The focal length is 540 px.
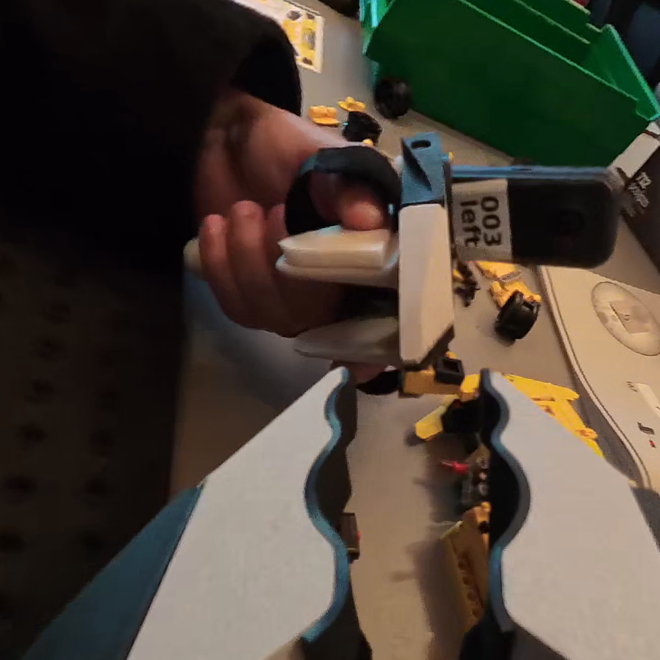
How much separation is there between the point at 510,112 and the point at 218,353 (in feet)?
1.383

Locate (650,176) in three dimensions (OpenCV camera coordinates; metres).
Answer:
(0.355, -0.164, 0.583)

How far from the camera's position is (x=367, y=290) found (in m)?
0.235

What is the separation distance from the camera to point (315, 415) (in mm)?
114

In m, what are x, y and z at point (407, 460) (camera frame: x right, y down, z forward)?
(0.045, 0.075, 0.291)

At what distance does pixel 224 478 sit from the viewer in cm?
9.7

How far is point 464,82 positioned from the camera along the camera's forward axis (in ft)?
1.799

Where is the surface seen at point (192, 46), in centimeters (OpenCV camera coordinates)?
(-5.2, -11.2, 26.8)

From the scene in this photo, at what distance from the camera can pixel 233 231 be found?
0.246 meters

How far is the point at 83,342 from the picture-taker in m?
0.258

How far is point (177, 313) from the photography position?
29.6 centimetres

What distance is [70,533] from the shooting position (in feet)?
0.659

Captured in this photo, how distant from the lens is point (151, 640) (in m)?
0.067
